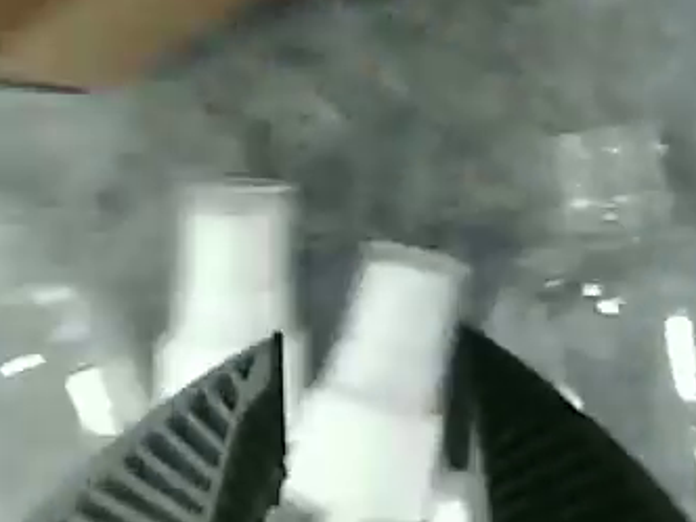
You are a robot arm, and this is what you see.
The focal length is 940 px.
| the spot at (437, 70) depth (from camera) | 17.5cm |
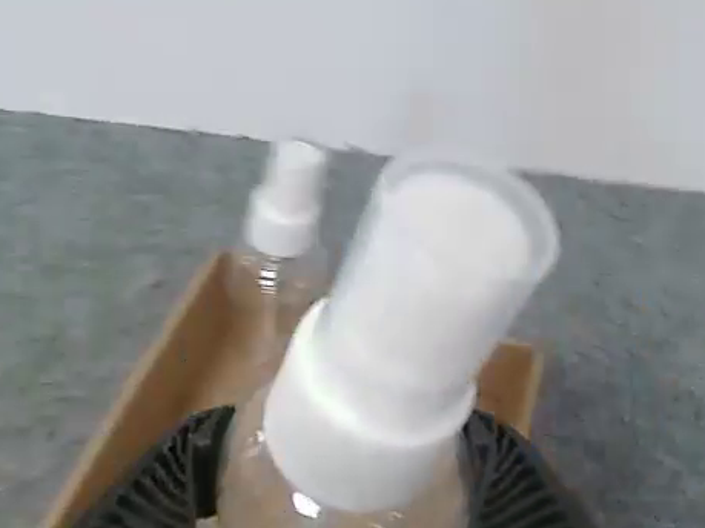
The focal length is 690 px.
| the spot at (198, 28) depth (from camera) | 51.5cm |
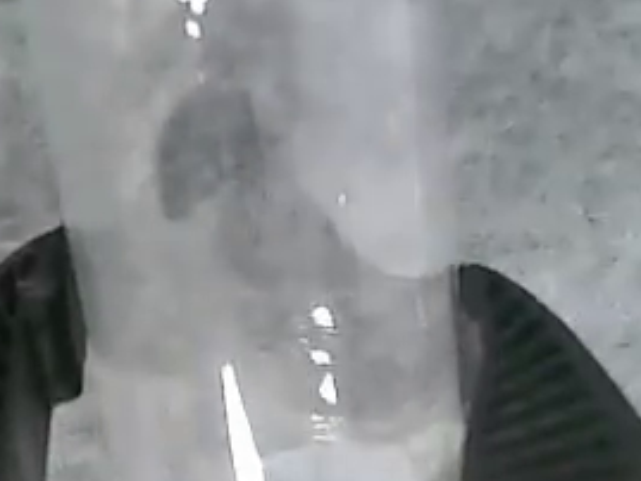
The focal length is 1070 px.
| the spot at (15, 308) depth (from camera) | 11.3cm |
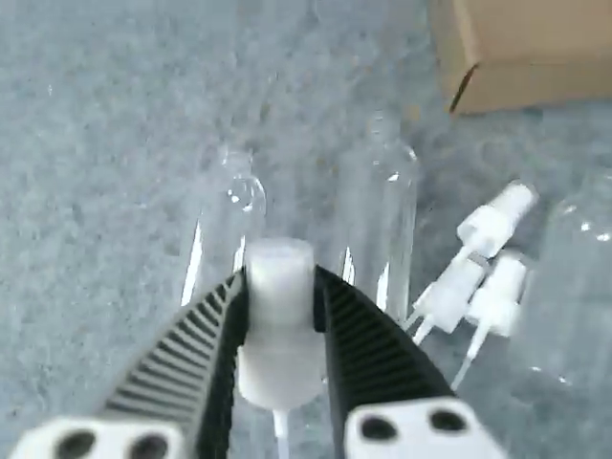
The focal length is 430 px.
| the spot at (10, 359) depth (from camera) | 26.2cm |
